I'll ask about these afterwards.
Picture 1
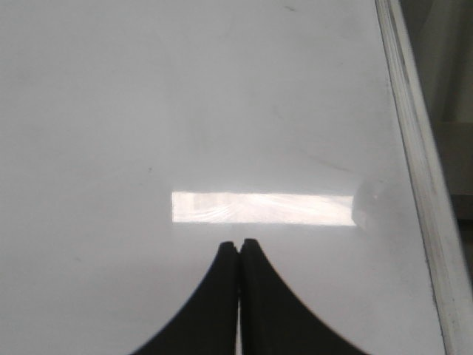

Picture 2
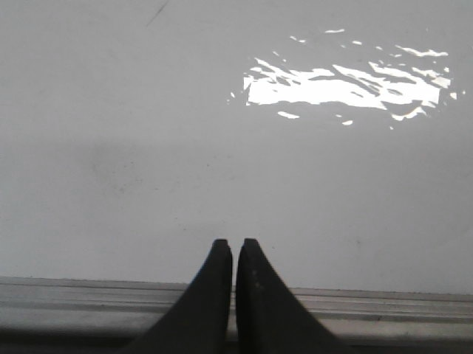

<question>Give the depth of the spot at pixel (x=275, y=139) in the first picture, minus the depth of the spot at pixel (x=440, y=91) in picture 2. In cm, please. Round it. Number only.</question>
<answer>8</answer>
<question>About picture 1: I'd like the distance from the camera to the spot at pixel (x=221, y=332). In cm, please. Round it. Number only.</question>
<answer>7</answer>
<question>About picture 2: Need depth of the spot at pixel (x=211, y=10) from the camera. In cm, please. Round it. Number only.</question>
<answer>17</answer>
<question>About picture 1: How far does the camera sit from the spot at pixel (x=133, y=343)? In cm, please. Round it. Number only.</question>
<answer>18</answer>
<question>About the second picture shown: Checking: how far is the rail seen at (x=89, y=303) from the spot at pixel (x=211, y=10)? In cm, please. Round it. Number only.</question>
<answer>14</answer>
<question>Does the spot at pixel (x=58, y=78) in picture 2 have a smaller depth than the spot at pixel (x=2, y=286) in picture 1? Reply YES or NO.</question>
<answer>YES.</answer>
